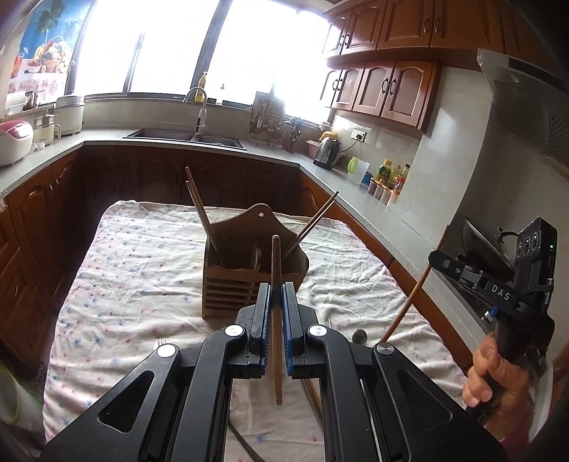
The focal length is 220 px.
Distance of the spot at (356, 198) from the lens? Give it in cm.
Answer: 103.4 centimetres
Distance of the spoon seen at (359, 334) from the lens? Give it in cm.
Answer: 36.2 centimetres
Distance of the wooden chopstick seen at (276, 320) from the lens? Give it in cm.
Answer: 11.8 centimetres
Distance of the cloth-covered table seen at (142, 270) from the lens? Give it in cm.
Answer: 36.9 centimetres
